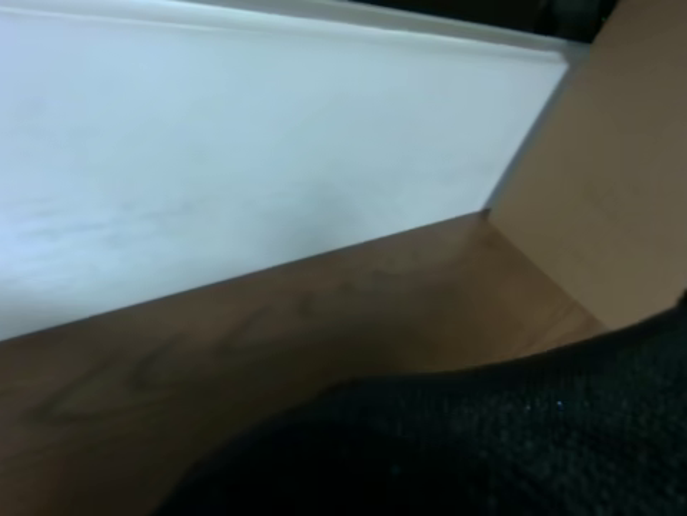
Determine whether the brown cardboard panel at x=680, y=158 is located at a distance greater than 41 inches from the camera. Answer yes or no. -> no
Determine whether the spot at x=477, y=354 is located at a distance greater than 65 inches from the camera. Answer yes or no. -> no
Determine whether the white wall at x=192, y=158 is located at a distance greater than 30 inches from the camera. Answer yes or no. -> no
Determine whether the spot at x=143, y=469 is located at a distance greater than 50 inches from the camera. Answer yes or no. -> no
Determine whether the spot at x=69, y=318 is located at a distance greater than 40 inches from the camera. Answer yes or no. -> no
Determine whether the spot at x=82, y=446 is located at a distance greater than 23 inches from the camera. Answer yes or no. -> no
